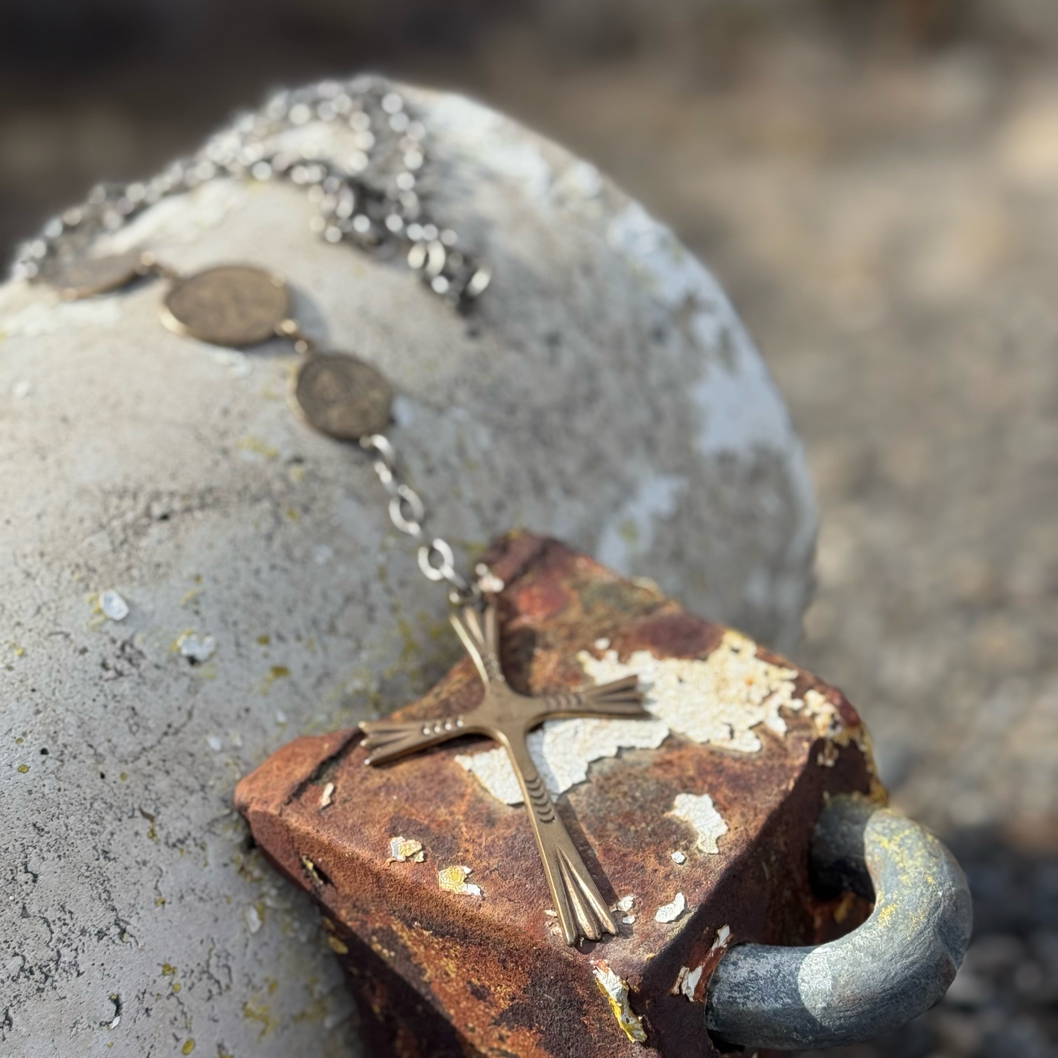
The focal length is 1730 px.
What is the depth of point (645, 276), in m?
0.324
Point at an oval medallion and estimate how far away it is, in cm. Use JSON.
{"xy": [228, 305], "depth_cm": 27.5}
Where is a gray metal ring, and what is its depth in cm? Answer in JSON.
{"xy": [864, 954], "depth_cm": 21.3}
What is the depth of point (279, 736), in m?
0.242
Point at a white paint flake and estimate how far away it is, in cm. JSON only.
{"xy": [672, 703], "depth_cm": 24.3}
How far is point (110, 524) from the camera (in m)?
0.243
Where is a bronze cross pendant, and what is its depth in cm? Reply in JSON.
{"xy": [512, 735], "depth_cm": 23.6}
